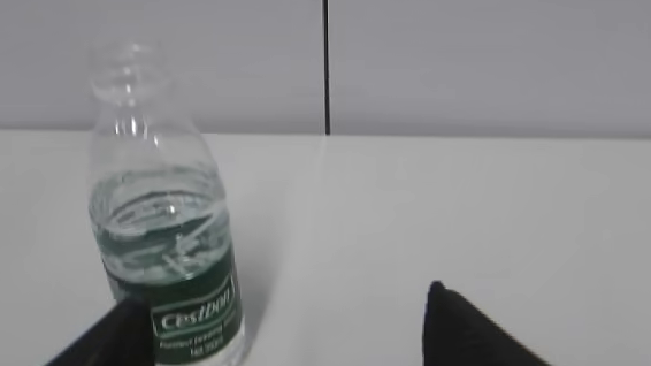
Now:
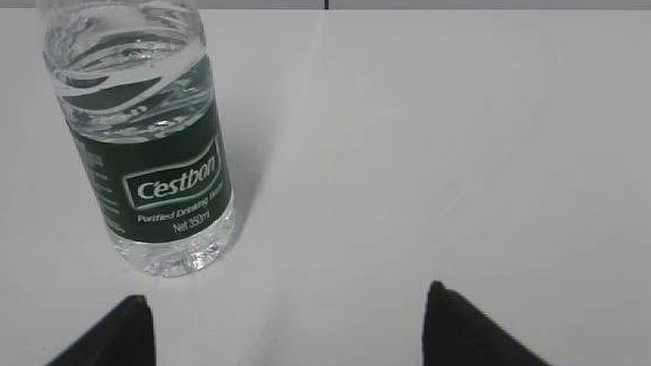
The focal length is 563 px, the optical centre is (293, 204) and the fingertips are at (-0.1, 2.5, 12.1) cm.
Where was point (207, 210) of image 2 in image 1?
[221, 335]
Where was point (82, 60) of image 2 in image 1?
[120, 213]
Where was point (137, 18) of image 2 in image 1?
[168, 177]
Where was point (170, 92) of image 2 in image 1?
[195, 239]
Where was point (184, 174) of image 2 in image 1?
[203, 306]
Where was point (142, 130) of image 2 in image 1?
[168, 271]
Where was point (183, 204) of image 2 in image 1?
[200, 332]
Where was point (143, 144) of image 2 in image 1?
[168, 284]
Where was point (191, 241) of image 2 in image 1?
[206, 363]
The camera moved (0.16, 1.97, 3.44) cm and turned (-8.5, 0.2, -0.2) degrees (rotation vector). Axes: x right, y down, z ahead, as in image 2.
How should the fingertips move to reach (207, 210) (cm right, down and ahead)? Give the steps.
In image 1: (221, 335)
Lens distortion: small
With the camera's turn undone = (221, 335) rotated by (8.5, -0.2, 0.2) degrees = (220, 249)
Disparity in y = 249 - 210 = 39 px
Pixels from centre = 249 - 204 = 45 px
Depth = (focal length × move down - pixels from centre × move ahead) / disparity = (563 × 1.97 - 45 × 3.44) / 39 = (1109.11 - 154.8) / 39 = 954.31 / 39 = 24.5 cm
Right of the camera = (x - centre x) × depth / focal length = (207 - 293) × 24.5 / 563 = -3.7 cm
Down from the camera = (y - centre y) × depth / focal length = (210 - 204) × 24.5 / 563 = 0.3 cm
Offset = (right, down, depth) - fingertips = (-3.7, 0.3, 24.5) - (-0.1, 2.5, 12.1) = (-3.6, -2.2, 12.4) cm
Between the fingers? no
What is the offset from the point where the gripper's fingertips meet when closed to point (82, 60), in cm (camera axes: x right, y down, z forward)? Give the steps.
In image 1: (120, 213)
Lens distortion: small
With the camera's turn undone = (120, 213) rotated by (8.5, -0.2, 0.2) degrees = (116, 128)
Disparity in y = 128 - 60 = 68 px
Pixels from centre = 128 - 204 = -76 px
Depth = (focal length × move down - pixels from centre × move ahead) / disparity = (563 × 1.97 - (-76) × 3.44) / 68 = (1109.11 - (-261.44)) / 68 = 1370.55 / 68 = 20.2 cm
Right of the camera = (x - centre x) × depth / focal length = (82 - 293) × 20.2 / 563 = -7.6 cm
Down from the camera = (y - centre y) × depth / focal length = (60 - 204) × 20.2 / 563 = -5.2 cm
Offset = (right, down, depth) - fingertips = (-7.6, -5.2, 20.2) - (-0.1, 2.5, 12.1) = (-7.5, -7.7, 8.1) cm
Between the fingers? no
